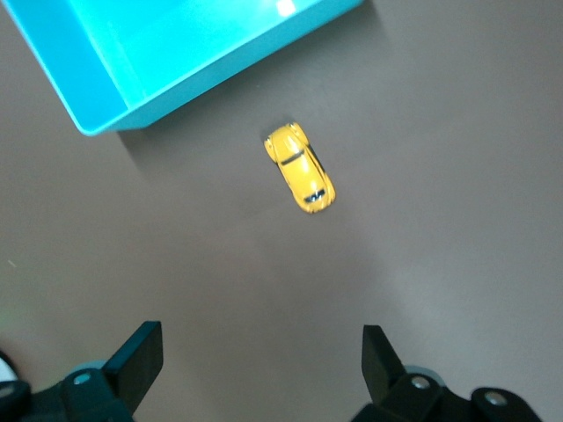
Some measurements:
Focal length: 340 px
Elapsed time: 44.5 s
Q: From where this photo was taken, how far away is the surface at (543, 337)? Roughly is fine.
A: 17 inches or so.
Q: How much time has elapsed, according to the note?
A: 44.5 s
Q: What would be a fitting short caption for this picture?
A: Toy car beside a blue bin
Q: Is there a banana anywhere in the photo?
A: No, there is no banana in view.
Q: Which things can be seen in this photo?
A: A toy car, a blue plastic bin, and two black gripper fingers are visible on or above a grey surface.
